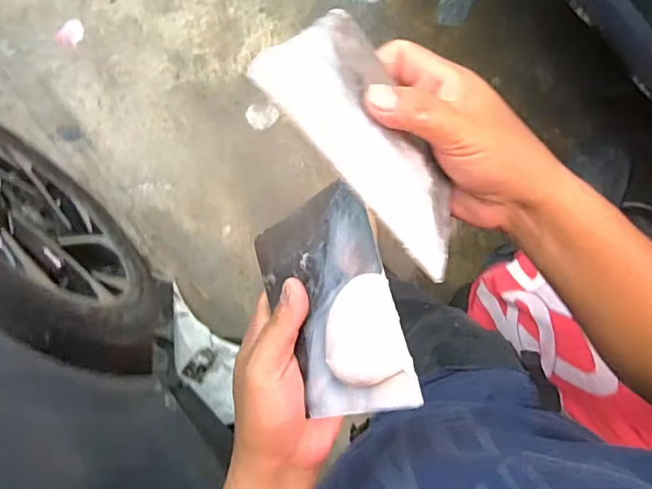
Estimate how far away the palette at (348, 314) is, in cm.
32.4
